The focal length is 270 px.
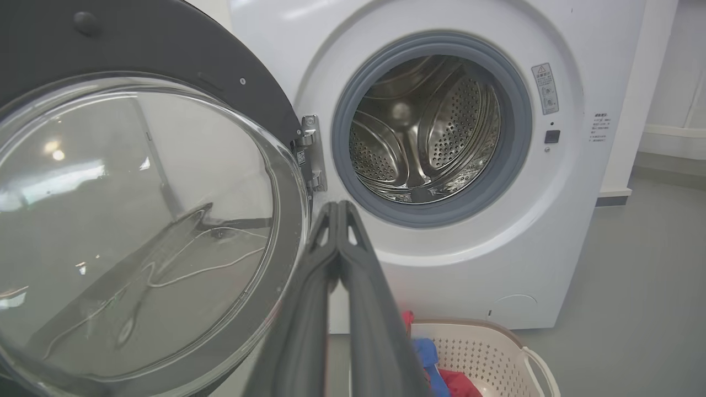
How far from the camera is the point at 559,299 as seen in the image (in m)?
0.576

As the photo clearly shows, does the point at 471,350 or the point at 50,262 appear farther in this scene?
the point at 471,350

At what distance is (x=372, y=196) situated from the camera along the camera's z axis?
1.715ft

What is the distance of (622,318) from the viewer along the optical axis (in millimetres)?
639

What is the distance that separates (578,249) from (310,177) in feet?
1.767

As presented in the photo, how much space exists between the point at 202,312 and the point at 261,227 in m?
0.123

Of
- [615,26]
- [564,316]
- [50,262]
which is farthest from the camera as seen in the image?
[564,316]

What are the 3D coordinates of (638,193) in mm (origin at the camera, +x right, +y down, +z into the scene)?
(1323, 7, 1176)

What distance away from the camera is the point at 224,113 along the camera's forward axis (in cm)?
29.4

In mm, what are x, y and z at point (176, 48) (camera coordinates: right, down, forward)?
(-172, -141, 259)

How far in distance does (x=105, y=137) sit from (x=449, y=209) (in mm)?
510

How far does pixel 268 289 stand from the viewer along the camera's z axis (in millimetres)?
372

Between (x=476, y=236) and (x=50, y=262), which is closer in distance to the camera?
(x=50, y=262)

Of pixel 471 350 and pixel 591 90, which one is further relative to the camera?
pixel 471 350

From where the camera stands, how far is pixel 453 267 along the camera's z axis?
551 millimetres

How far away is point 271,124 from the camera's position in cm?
36.6

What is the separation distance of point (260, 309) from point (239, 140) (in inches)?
8.53

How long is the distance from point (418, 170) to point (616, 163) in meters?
0.864

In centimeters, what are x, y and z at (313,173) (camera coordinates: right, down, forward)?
(-6.9, -3.3, 49.3)

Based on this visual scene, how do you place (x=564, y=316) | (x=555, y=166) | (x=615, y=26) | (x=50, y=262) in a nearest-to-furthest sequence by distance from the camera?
(x=50, y=262), (x=615, y=26), (x=555, y=166), (x=564, y=316)

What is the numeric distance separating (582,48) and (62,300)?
682mm

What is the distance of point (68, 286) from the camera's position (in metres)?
0.224

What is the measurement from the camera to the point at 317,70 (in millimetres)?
436
